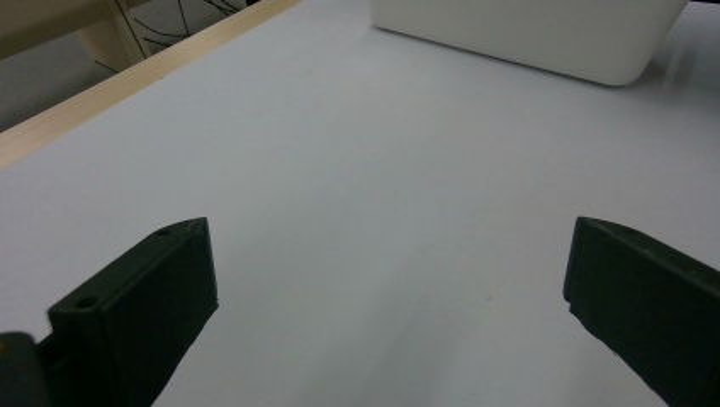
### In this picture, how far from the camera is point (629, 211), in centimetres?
That's 23.1 cm.

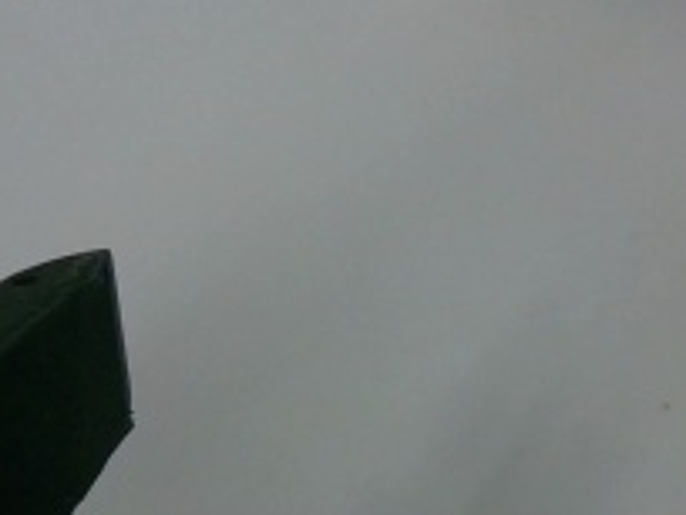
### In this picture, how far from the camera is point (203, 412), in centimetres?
That's 20.8 cm.

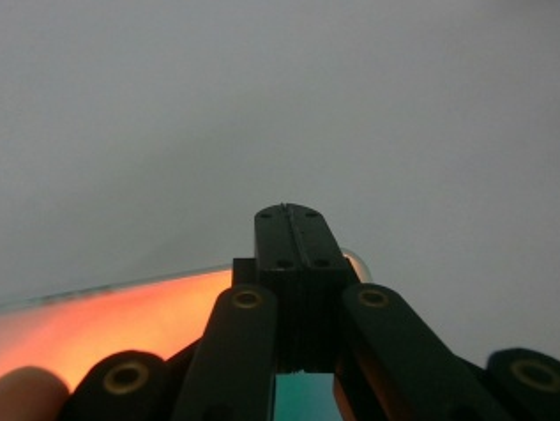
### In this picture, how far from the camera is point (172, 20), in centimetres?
That's 21.4 cm.

